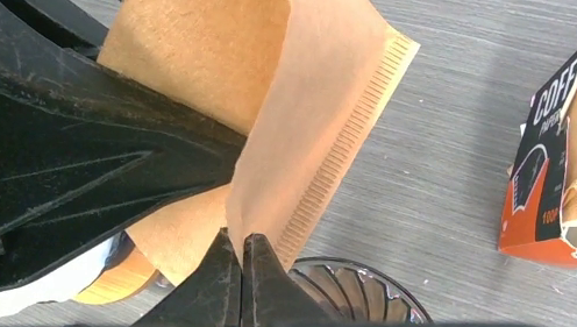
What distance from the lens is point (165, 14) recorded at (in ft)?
0.36

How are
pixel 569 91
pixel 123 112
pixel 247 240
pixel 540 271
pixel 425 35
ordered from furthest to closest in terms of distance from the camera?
pixel 425 35 > pixel 540 271 > pixel 569 91 > pixel 247 240 > pixel 123 112

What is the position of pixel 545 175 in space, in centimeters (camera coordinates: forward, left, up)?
(32.7, -16.1, -0.8)

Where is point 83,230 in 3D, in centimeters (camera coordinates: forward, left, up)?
(12.8, 5.4, -1.8)

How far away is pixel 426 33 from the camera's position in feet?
1.51

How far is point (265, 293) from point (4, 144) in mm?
62

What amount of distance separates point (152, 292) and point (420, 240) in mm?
239

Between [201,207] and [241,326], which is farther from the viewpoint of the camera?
[201,207]

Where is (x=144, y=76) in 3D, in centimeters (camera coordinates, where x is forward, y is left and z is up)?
(11.8, 3.4, 2.1)

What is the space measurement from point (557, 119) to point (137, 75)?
30.3 centimetres

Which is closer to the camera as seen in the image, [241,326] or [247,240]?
[241,326]

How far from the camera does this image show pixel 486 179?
0.42 m

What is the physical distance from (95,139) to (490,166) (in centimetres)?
37.6

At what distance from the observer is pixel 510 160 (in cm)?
42.2

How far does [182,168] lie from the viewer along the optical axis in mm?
132

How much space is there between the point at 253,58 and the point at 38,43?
4.9 centimetres

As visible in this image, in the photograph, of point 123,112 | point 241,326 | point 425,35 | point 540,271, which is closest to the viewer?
point 241,326

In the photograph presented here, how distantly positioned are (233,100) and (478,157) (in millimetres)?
346

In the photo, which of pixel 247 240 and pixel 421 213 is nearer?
pixel 247 240

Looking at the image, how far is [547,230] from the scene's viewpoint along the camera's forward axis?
0.30 metres

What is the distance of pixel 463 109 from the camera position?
0.44m

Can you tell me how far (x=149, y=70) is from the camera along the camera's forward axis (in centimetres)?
11.7

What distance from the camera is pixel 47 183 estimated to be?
111 mm
